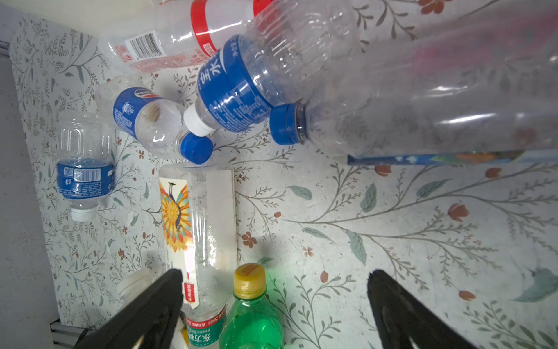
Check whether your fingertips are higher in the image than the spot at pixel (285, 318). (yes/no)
yes
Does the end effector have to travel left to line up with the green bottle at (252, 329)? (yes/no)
yes
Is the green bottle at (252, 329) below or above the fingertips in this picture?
below
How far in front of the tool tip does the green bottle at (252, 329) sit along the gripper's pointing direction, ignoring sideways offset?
3.1cm
